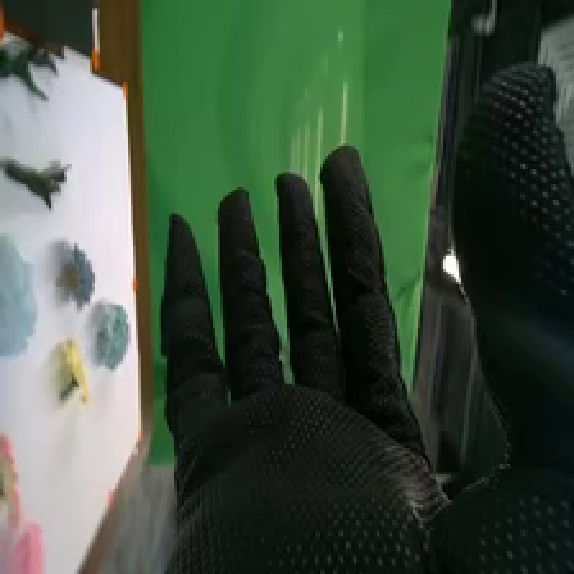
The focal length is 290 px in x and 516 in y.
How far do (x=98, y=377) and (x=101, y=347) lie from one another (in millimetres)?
21

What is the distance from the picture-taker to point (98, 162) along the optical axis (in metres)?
0.332

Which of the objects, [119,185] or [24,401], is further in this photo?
[119,185]

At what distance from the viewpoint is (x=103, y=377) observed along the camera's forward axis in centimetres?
35.9

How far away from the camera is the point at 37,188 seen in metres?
0.245

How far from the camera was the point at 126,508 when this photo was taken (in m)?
0.432

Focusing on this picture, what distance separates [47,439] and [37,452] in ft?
0.040

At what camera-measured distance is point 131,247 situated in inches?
16.69

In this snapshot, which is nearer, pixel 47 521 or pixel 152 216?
pixel 47 521

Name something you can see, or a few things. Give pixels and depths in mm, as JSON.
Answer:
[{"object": "yellow flower", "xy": [73, 370], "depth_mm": 294}, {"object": "blue flower", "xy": [78, 275], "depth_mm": 288}, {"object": "teal flower", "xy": [111, 336], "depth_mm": 354}]

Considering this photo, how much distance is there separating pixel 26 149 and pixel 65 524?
210 millimetres

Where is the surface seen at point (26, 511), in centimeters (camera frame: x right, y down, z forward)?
(-22.6, 11.0, 24.8)

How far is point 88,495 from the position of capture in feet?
1.098

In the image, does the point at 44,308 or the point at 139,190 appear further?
the point at 139,190

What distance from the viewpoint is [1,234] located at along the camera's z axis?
215 millimetres

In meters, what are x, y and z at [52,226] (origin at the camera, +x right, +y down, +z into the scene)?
(-0.219, -0.030, 0.265)

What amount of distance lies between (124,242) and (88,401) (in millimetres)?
129

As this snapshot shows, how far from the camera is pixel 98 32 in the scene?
0.324m
